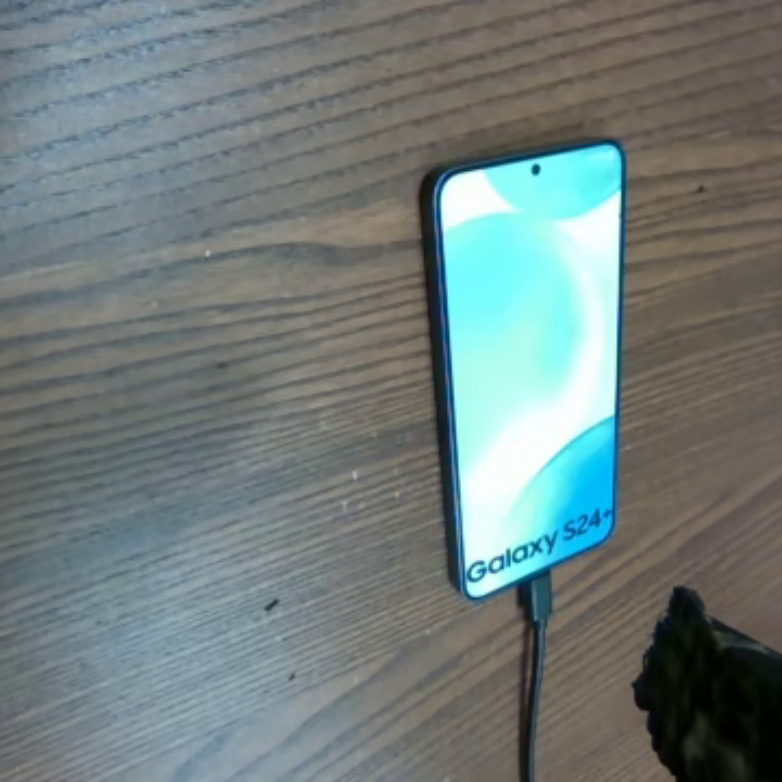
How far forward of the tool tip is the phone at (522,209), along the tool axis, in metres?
0.151 m

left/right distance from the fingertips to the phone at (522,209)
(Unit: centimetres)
right 6.1 cm

